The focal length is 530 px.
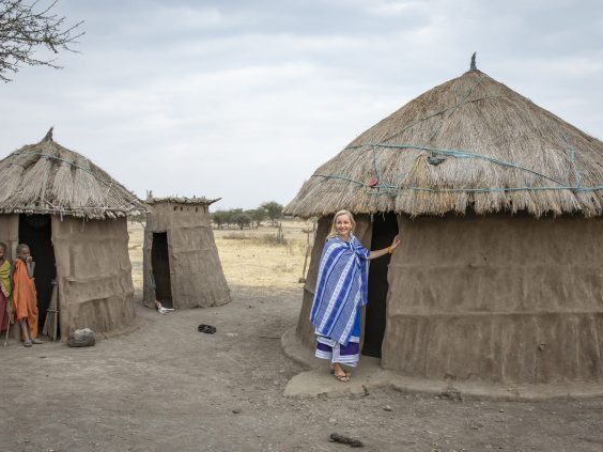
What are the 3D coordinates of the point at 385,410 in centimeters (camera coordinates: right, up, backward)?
(82, -181, -526)

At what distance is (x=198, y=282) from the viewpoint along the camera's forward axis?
11.2 m

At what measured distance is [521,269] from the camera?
19.4 ft

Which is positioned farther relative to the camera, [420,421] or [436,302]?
[436,302]

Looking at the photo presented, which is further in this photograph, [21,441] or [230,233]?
[230,233]

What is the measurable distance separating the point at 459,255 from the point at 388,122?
7.90 ft

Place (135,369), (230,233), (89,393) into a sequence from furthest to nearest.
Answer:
(230,233)
(135,369)
(89,393)

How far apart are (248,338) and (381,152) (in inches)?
150

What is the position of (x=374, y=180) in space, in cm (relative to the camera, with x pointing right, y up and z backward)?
(87, 55, -636)

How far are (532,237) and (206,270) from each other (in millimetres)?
7158

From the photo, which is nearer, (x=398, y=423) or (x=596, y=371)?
(x=398, y=423)

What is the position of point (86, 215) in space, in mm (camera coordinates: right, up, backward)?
(-3249, 161, -7999)

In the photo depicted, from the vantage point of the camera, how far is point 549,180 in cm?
584

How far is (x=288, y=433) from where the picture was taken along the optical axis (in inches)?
186

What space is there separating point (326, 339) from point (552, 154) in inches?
131

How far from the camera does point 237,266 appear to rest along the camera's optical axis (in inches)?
724

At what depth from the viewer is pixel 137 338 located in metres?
8.47

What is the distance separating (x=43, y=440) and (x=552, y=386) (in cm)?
494

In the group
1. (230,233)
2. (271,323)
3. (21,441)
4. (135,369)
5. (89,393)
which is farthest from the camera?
(230,233)

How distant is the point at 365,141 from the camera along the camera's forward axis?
24.5ft

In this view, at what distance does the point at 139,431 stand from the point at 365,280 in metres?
2.87

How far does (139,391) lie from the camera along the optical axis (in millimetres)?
5813

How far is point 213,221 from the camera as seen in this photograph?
5174 centimetres
